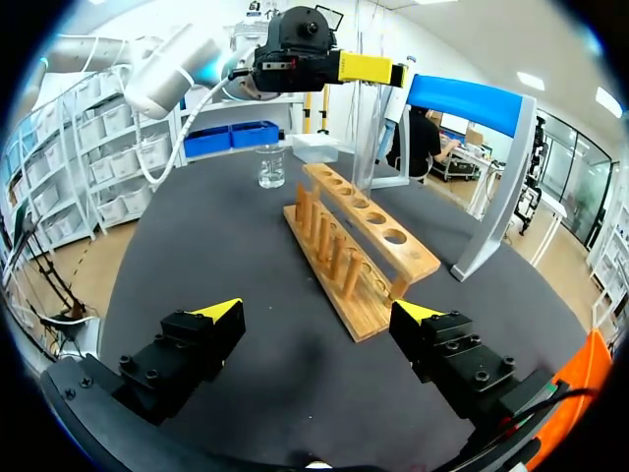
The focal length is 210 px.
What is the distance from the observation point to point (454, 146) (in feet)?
4.68

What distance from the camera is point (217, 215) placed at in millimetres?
340

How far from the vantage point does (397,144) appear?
1545mm

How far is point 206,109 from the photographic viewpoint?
1316 millimetres

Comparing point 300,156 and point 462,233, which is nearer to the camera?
point 462,233

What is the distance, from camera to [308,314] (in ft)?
0.66

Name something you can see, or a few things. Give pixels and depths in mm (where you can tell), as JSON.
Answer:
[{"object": "white box", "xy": [315, 148], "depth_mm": 551}, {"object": "clear beaker", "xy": [271, 165]}]

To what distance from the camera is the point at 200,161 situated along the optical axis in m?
0.60

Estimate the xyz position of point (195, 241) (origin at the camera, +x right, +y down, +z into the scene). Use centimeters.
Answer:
(-19.2, 1.8, 28.2)

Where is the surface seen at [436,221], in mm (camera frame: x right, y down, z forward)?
(229, -15, 356)

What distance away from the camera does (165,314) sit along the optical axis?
175 mm

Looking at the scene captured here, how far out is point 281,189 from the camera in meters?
0.43

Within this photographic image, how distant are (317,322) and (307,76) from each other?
25.1 centimetres

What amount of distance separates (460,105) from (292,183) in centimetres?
37.5

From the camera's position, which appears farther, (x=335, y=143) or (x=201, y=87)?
(x=201, y=87)

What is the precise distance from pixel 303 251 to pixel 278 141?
1780 mm

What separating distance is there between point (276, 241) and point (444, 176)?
10.674 ft

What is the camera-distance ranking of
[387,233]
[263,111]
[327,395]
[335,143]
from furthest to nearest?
1. [263,111]
2. [335,143]
3. [387,233]
4. [327,395]
